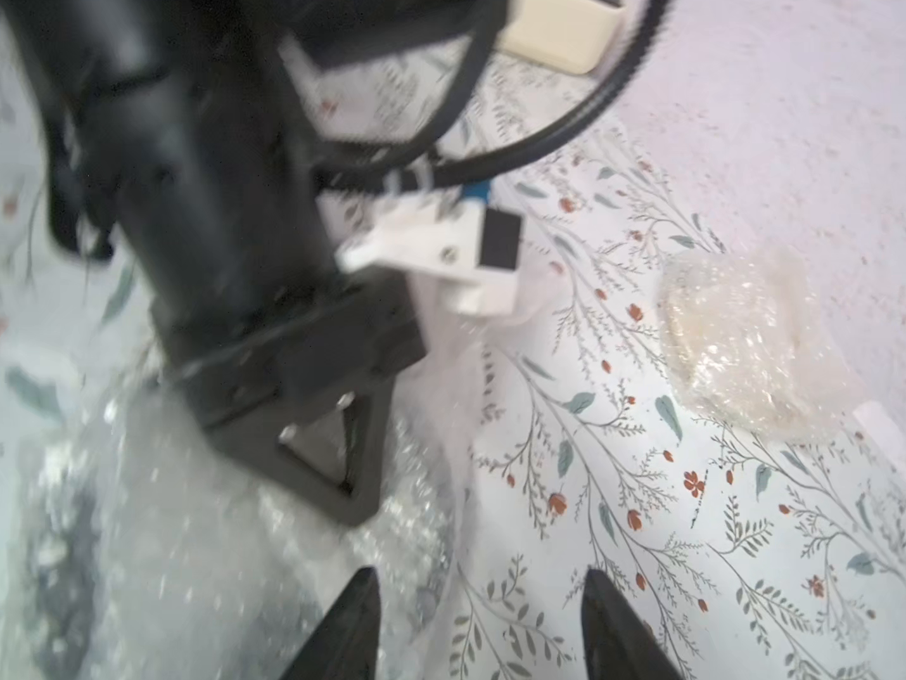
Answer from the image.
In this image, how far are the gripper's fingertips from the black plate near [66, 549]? Roughly 17.1cm.
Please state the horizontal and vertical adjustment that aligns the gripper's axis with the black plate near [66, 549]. Left by 15.8cm and down by 4.5cm.
